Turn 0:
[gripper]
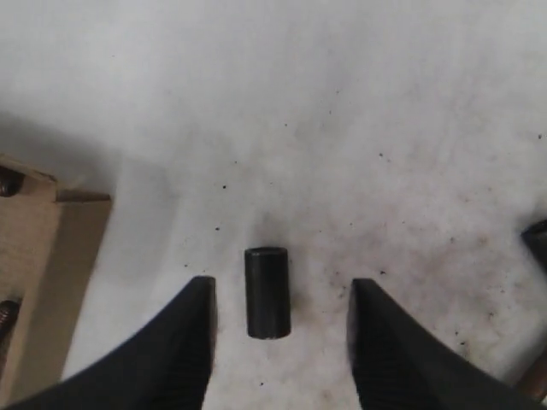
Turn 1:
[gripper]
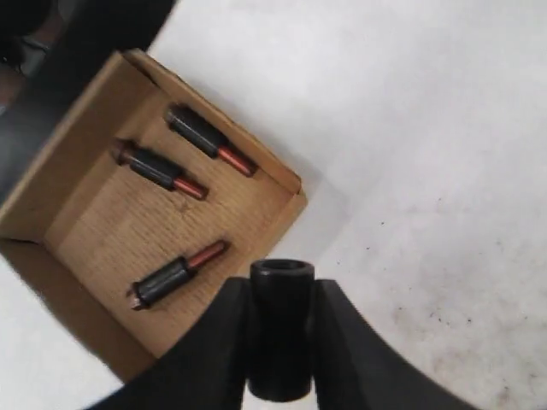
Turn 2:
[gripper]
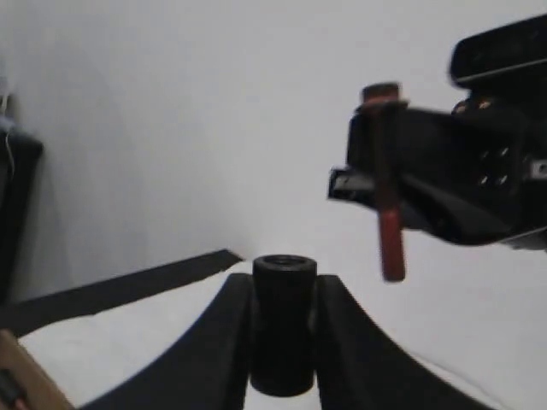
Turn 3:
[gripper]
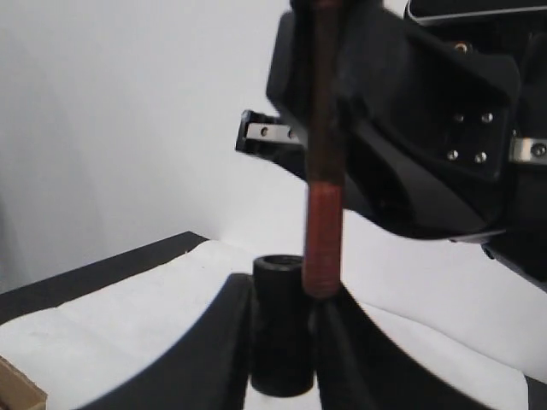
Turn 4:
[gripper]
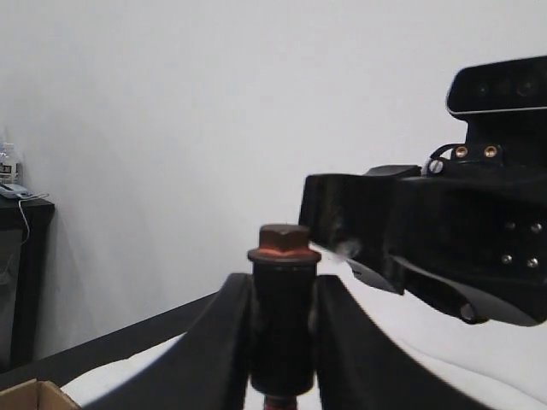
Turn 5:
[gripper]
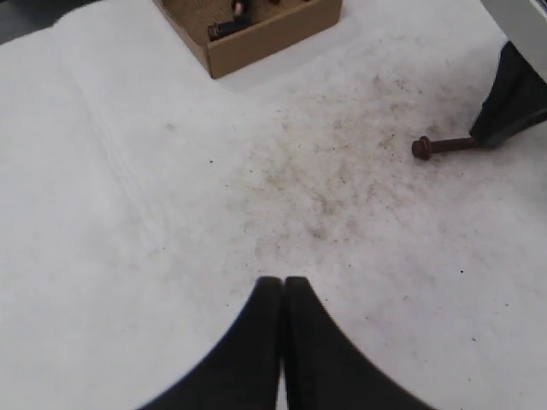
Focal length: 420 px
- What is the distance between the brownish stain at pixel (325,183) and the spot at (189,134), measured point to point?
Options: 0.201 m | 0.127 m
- 0.127 m
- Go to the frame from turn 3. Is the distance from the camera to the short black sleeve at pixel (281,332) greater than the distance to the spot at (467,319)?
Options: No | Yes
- No
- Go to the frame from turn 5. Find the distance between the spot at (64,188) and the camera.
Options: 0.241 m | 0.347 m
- 0.347 m
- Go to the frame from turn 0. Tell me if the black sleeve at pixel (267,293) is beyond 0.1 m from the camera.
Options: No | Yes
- Yes
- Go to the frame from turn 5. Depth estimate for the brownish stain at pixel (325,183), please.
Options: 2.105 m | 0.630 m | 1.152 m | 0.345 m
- 0.345 m
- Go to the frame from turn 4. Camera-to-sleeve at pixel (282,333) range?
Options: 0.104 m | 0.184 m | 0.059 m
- 0.104 m
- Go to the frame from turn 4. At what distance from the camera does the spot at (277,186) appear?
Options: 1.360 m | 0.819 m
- 0.819 m
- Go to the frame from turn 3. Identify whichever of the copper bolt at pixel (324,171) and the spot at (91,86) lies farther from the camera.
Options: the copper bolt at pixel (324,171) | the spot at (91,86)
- the spot at (91,86)
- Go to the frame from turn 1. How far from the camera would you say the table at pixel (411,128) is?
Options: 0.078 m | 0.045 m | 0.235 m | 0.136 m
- 0.235 m
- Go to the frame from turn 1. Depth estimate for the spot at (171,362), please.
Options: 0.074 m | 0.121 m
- 0.074 m
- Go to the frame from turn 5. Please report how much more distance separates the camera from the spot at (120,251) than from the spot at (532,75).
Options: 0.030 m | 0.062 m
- 0.062 m
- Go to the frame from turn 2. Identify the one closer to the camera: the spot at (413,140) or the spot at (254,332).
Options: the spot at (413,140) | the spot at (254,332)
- the spot at (254,332)
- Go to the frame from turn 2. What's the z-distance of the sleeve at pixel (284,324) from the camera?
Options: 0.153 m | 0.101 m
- 0.101 m
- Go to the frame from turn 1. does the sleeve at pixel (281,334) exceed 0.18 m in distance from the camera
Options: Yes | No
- No
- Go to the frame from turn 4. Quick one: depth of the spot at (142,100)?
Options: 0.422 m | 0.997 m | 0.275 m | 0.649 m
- 0.997 m
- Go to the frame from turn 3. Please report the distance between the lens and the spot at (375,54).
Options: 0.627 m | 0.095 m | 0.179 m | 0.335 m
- 0.095 m
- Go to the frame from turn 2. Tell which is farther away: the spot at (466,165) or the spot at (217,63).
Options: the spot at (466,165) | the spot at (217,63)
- the spot at (217,63)
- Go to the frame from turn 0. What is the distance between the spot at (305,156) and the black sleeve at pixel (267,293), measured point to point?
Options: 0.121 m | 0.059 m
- 0.059 m
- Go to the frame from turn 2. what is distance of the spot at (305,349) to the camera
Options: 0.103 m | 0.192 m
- 0.103 m
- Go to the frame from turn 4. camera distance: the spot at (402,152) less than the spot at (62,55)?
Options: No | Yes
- Yes
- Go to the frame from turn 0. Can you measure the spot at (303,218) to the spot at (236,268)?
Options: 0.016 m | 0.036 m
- 0.036 m
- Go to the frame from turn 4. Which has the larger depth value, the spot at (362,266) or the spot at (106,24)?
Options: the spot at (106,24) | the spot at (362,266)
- the spot at (106,24)
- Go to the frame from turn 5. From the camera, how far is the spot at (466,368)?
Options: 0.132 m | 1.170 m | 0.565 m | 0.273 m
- 0.273 m
